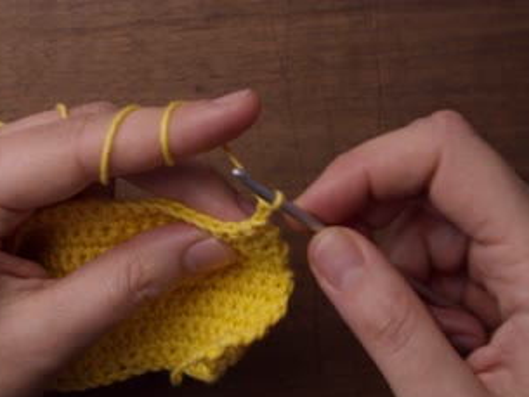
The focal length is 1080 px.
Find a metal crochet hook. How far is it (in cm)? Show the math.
Position in the image: (321, 226)
Edges: (233, 172), (455, 305)
Apparent span = √((455 − 233)² + (305 − 172)²) = 259 px
True span ≈ 7.2 cm
Depth = focal length × true span / apparent span = 1080 × 7.2 / 259 = 30.0 cm
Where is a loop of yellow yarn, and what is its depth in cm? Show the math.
Position in the image: (111, 141)
Edges: (101, 182), (130, 104)
Apparent span = √((130 − 101)² + (182 − 104)²) = 83 px
True span ≈ 2.2 cm
Depth = focal length × true span / apparent span = 1080 × 2.2 / 83 = 28.6 cm
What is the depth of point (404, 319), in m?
0.285
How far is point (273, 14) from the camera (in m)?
0.374
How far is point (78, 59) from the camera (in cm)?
36.9
